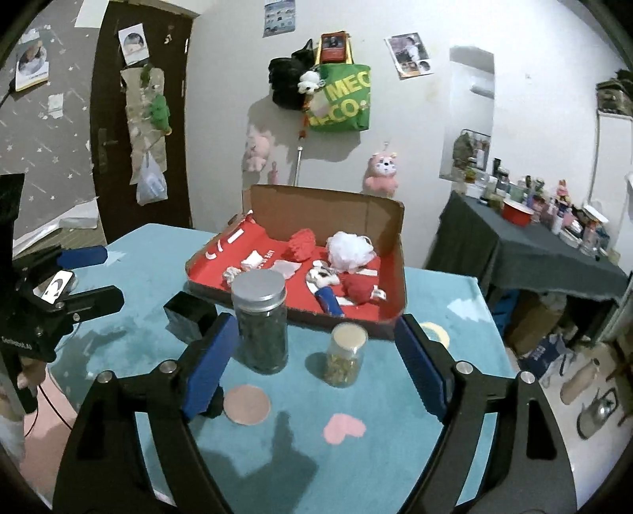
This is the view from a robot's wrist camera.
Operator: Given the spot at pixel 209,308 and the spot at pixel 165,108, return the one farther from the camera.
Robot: the spot at pixel 165,108
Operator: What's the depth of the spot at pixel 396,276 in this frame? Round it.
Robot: 0.41 m
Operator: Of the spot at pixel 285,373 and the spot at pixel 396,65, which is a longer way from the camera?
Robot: the spot at pixel 396,65
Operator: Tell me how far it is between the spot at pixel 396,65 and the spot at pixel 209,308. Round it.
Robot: 1.40 m
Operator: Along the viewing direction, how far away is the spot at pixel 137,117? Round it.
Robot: 0.98 m
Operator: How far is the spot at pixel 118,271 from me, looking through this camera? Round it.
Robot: 0.43 m
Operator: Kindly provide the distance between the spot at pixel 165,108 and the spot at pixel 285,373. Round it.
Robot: 1.58 m
